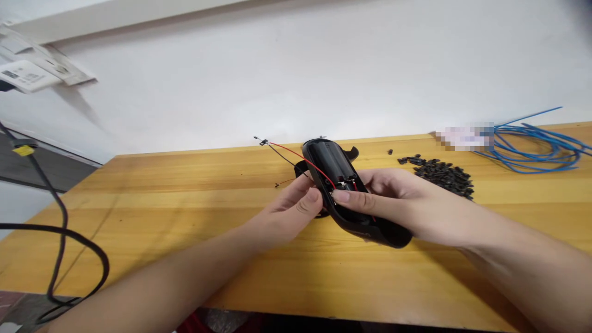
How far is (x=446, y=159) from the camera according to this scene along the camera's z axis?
1.000ft

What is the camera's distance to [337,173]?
0.146m

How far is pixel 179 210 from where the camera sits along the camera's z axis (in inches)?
11.85

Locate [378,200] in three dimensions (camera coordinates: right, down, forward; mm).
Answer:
(66, 35, 119)

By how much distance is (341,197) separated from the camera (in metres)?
0.131

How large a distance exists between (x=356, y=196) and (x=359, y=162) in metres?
0.228

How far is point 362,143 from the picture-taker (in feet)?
1.216

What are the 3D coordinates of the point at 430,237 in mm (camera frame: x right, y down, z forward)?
(95, 66, 105)

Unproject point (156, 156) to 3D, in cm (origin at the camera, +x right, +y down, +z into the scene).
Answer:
(-41.8, -4.3, 44.3)

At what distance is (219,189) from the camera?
0.322 metres

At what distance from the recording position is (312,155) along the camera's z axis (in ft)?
0.491

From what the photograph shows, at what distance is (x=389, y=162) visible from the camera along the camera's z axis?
1.055ft

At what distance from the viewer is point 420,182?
0.129 m

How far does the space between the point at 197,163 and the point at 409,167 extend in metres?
0.506
